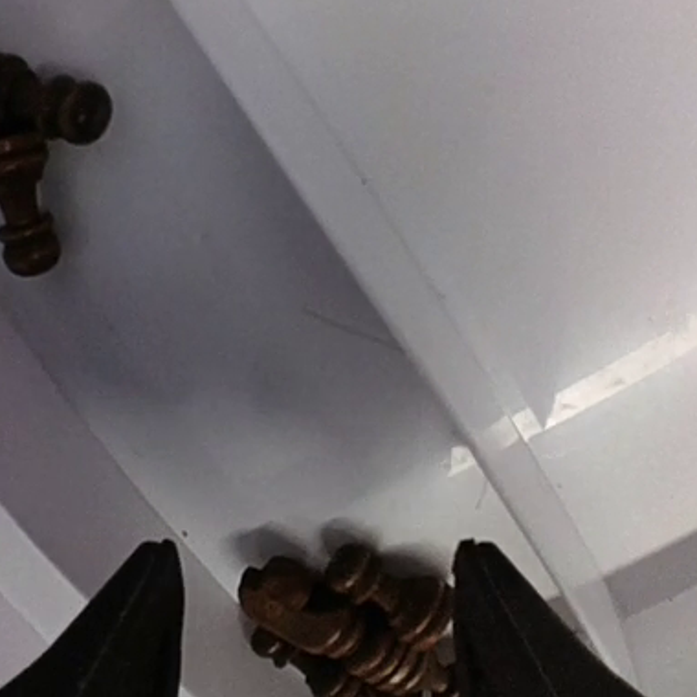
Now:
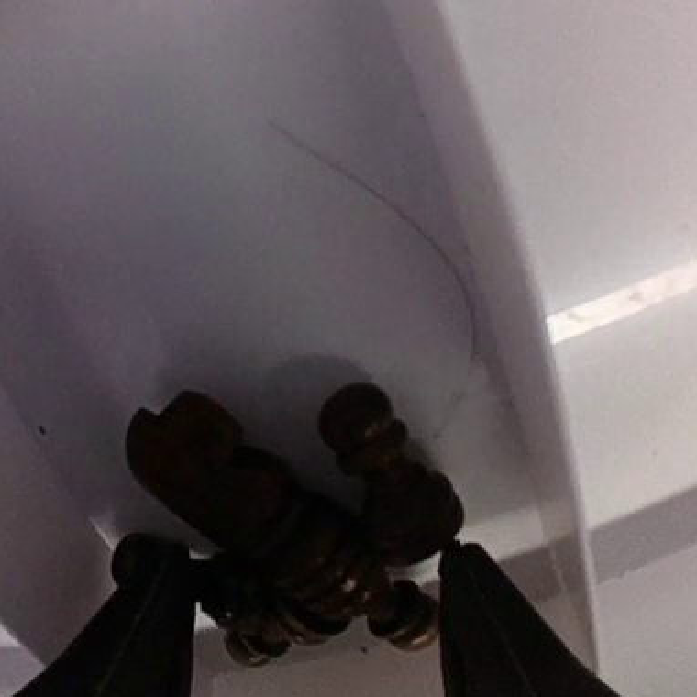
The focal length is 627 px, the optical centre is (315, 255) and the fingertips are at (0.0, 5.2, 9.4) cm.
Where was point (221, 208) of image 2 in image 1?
[283, 371]
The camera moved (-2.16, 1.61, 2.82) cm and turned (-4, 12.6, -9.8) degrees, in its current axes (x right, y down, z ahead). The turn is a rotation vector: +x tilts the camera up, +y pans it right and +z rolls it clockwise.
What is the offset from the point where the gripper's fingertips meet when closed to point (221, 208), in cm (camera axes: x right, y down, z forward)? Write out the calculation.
Match in image 1: (283, 371)
Lens distortion: small
Corrected for the turn = (283, 371) rotated by (4, -12.6, 9.8) degrees = (126, 311)
Parallax in y = 311 - 208 = 103 px
Pixels from centre = 311 - 255 = 56 px
Depth = (focal length * move down - pixels from centre * move ahead) / parallax = (627 * 1.61 - 56 * 2.82) / 103 = (1009.47 - 157.92) / 103 = 851.55 / 103 = 8.3 cm
Right of the camera = (x - centre x) * depth / focal length = (221 - 315) * 8.3 / 627 = -1.2 cm
Down from the camera = (y - centre y) * depth / focal length = (208 - 255) * 8.3 / 627 = -0.6 cm
From the fingertips = (right, down, depth) - fingertips = (-1.2, -0.6, 8.3) - (0.0, 5.2, 9.4) = (-1.2, -5.8, -1.1) cm
Between the fingers? no
